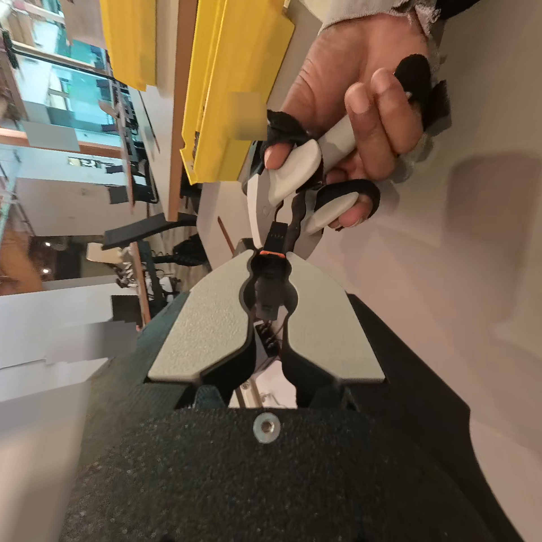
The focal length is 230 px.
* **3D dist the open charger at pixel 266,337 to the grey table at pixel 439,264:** 0.32 metres
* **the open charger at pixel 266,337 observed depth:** 0.45 metres
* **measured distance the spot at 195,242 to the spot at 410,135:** 2.63 metres
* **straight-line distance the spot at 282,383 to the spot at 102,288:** 5.41 metres
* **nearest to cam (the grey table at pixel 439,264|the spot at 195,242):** The grey table at pixel 439,264
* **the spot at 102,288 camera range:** 4.61 metres
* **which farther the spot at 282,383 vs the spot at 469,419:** The spot at 282,383
